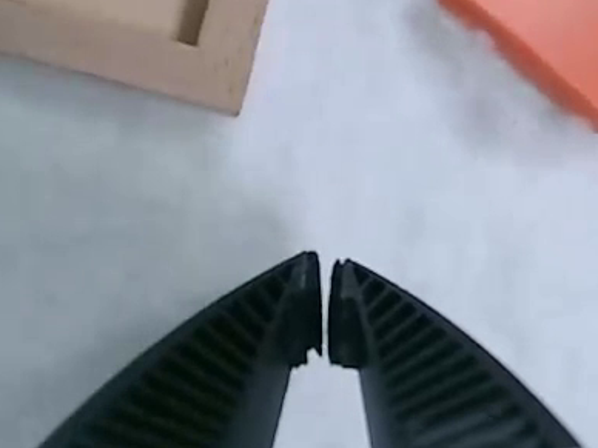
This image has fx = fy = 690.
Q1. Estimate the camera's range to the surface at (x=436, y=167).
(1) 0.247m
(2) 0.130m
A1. 2

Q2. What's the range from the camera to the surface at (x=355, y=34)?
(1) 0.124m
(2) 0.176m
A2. 1

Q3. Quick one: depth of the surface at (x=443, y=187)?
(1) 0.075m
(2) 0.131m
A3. 2

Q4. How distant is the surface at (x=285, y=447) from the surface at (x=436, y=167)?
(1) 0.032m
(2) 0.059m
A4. 2

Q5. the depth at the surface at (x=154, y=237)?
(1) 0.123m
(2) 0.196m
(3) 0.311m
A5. 1

